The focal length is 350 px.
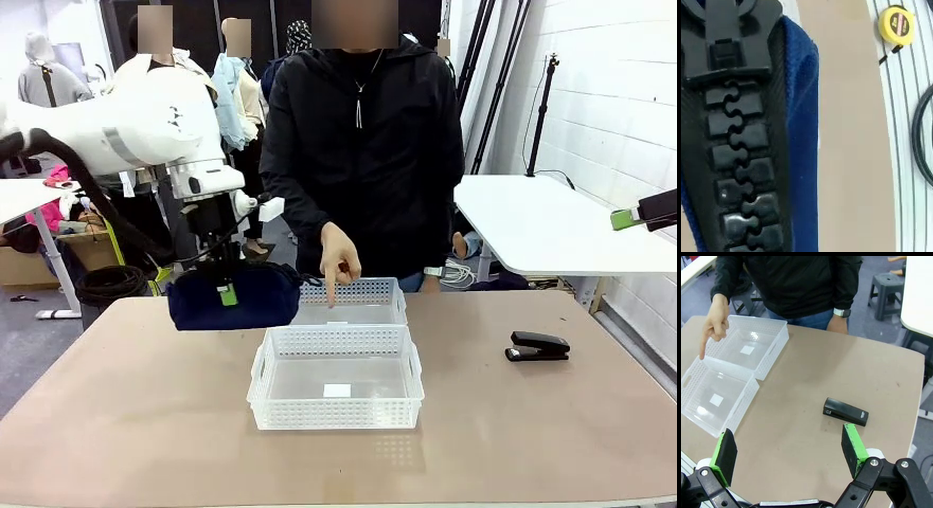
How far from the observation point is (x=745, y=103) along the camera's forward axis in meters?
0.081

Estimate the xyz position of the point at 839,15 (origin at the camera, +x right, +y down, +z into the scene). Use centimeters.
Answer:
(4.0, -12.5, 38.3)

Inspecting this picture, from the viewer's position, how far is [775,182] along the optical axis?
0.267ft

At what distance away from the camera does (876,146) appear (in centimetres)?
40.5

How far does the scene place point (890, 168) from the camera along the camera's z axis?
0.414 m

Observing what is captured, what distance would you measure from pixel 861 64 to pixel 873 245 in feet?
0.716

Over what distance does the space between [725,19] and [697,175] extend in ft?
0.135

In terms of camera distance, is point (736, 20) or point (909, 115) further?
point (909, 115)

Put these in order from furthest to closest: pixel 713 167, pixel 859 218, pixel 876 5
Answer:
1. pixel 876 5
2. pixel 859 218
3. pixel 713 167

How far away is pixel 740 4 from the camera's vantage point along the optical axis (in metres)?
0.097

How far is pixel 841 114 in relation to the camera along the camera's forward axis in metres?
0.387

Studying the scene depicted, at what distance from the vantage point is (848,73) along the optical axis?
0.388m

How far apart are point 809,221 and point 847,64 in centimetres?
27.5

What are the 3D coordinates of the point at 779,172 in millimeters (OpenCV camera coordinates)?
(-7, 11, 83)

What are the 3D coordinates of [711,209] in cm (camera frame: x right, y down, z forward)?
(-2.3, 2.0, 7.9)

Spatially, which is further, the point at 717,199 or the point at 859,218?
the point at 859,218

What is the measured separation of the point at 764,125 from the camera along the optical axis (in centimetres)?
8.2

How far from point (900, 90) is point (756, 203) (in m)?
0.539

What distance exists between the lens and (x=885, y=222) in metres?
0.416

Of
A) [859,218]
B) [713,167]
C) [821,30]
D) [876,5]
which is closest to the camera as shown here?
[713,167]

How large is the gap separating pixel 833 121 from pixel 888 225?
15.2 cm

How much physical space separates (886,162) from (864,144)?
3.9cm

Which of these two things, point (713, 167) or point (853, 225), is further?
point (853, 225)
